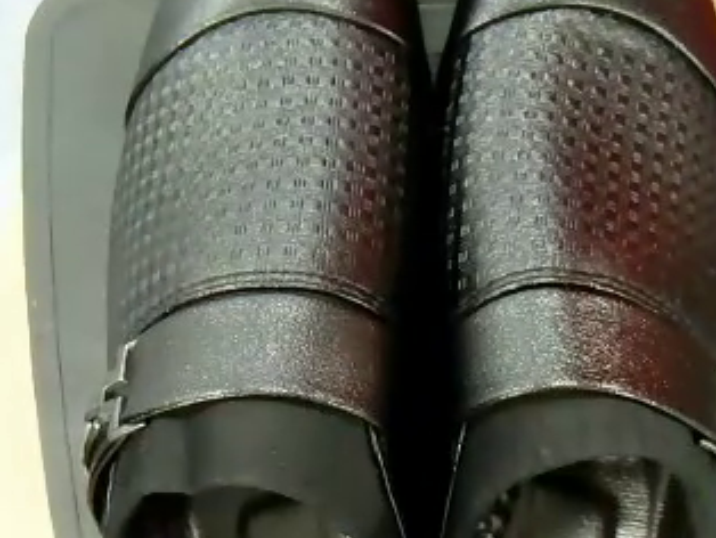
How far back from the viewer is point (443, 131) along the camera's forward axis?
0.637 feet

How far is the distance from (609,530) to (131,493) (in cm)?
9.3

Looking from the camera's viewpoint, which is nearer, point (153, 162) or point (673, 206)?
point (673, 206)

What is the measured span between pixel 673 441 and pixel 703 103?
78mm

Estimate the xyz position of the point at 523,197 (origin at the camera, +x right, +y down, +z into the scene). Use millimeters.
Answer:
(34, -15, 169)

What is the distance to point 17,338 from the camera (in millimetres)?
343

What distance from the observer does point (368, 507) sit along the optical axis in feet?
0.482

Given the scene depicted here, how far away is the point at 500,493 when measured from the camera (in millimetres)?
144

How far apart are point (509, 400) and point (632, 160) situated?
57mm

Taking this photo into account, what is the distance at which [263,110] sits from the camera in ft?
0.602

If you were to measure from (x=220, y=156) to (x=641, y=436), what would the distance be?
0.107 meters

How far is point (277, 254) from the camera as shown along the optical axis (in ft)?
0.553

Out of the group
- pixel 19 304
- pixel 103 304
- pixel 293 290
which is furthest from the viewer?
pixel 19 304

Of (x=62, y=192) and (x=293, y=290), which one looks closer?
(x=293, y=290)

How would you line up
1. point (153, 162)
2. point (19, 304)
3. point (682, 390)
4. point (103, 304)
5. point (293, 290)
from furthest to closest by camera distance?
1. point (19, 304)
2. point (103, 304)
3. point (153, 162)
4. point (293, 290)
5. point (682, 390)

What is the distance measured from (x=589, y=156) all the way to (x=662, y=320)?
0.037 meters

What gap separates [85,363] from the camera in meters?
0.244

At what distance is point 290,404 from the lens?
15.1 cm

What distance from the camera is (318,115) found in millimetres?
183

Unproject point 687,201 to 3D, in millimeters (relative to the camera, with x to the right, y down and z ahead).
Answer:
(68, -15, 162)

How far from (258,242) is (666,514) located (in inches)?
3.87

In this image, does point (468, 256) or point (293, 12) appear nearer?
point (468, 256)

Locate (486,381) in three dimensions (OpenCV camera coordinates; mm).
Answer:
(24, 21, 153)
